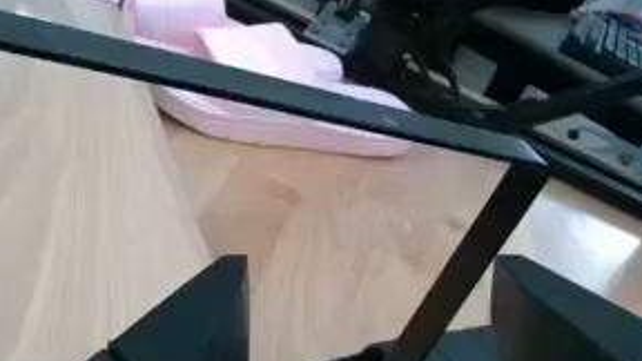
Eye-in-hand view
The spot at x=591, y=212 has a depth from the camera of 27.6 inches.
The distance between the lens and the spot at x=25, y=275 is 9.9 inches.
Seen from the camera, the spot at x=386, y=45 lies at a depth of 29.4 inches.
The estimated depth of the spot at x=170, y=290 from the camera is 10.8 inches.
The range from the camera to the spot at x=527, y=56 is 40.0 inches.
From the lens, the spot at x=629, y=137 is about 37.7 inches away.
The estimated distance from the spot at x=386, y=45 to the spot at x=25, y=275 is 21.8 inches.
